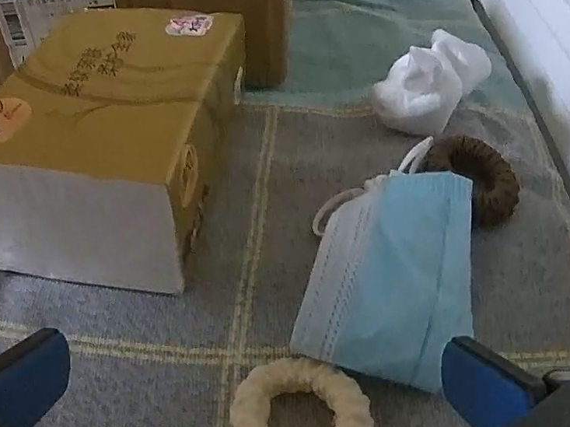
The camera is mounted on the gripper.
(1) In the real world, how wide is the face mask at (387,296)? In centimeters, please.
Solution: Roughly 5.2 cm
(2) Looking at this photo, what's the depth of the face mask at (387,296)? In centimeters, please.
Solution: Roughly 18.2 cm
